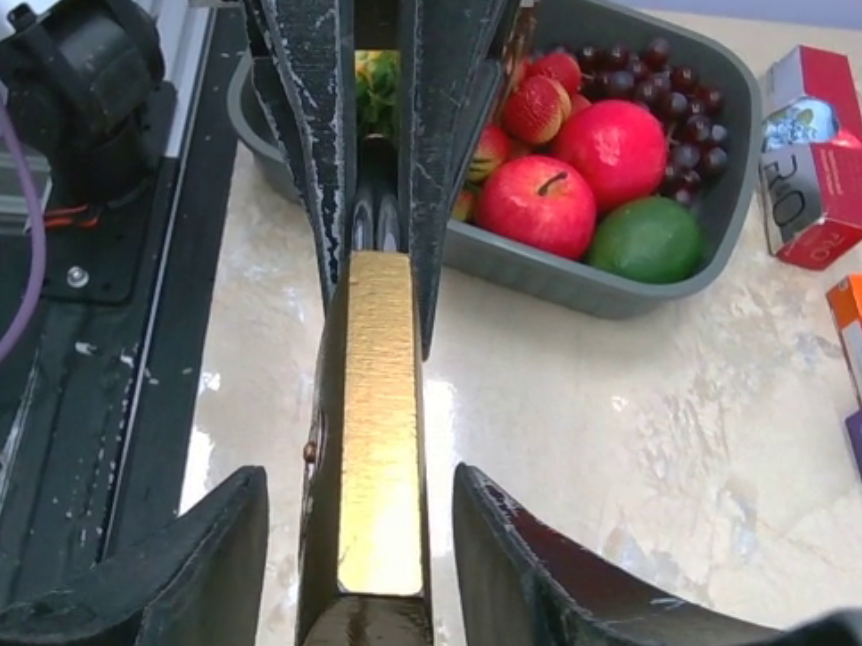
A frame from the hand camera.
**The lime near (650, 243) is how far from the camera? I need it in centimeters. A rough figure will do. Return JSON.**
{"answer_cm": 44}

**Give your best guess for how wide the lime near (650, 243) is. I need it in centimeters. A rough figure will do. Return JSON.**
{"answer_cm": 7}

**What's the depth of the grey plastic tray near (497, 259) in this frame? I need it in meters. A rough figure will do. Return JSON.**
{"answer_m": 0.45}

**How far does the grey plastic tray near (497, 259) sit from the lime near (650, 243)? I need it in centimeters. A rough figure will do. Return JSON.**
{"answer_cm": 10}

